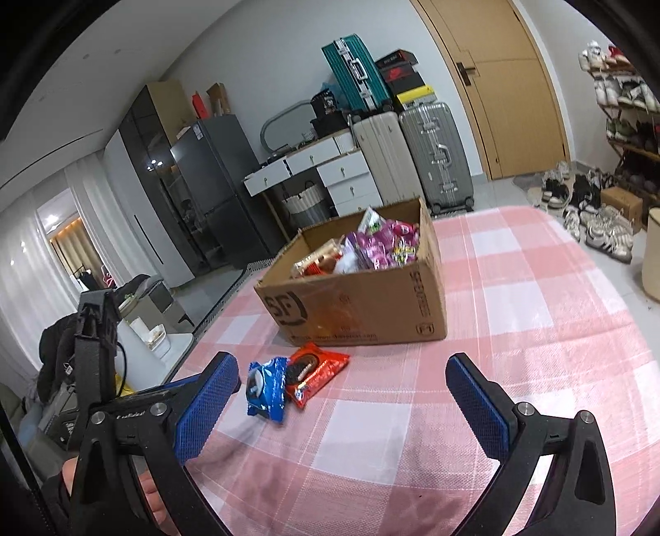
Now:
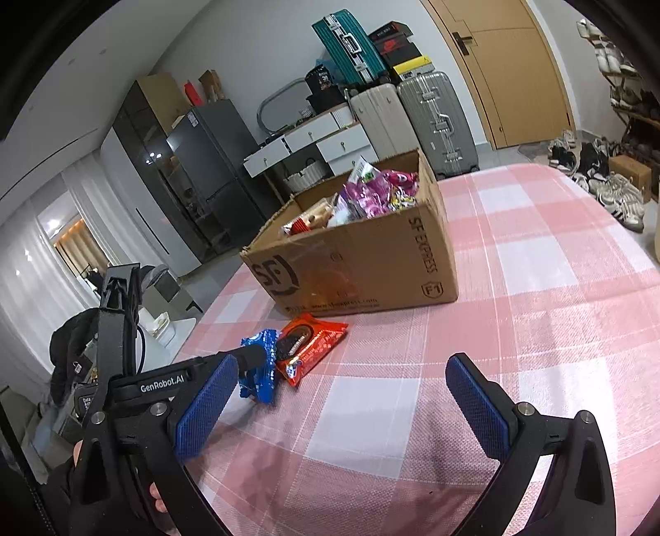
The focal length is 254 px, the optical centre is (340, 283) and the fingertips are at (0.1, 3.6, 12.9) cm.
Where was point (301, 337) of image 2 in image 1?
[308, 365]
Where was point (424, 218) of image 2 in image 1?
[423, 272]
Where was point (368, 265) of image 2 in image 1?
[371, 306]
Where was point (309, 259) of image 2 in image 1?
[319, 298]
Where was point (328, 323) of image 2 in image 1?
[332, 353]
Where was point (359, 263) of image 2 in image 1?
[363, 305]
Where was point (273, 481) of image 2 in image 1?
[280, 489]
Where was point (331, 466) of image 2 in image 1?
[335, 475]
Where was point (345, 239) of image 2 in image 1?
[353, 284]
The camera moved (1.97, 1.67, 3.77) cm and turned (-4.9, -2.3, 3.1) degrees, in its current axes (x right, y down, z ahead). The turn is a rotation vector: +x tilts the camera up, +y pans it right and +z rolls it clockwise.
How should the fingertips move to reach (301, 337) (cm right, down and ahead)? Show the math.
Same point in image 1: (308, 365)
Lens distortion: small
Corrected for the turn = (308, 365) rotated by (4.9, 2.3, -3.1) degrees = (323, 343)
Shift in x = 323 − 301 = 22 px
Pixels from centre = 323 − 340 = -17 px
Depth = (focal length × move right − pixels from centre × move ahead) / shift = (254 × 1.97 − (-17) × 3.77) / 22 = (500.38 − (-64.09)) / 22 = 564.47 / 22 = 25.7 cm
Right of the camera ≈ -4.0 cm
Down from the camera ≈ 5.6 cm
Offset = (right, down, depth) − fingertips = (-4.0, 5.6, 25.7) − (0.1, 3.6, 12.9) = (-4.1, 2.0, 12.8) cm
Between the fingers? no
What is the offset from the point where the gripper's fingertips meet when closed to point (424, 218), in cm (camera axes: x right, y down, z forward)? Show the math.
Same point in image 1: (423, 272)
Lens distortion: too large to triangulate
Estimated depth ≈ 18.8 cm
Right of the camera ≈ 6.7 cm
Down from the camera ≈ -5.2 cm
Offset = (right, down, depth) − fingertips = (6.7, -5.2, 18.8) − (0.1, 3.6, 12.9) = (6.6, -8.8, 5.9) cm
Between the fingers? no
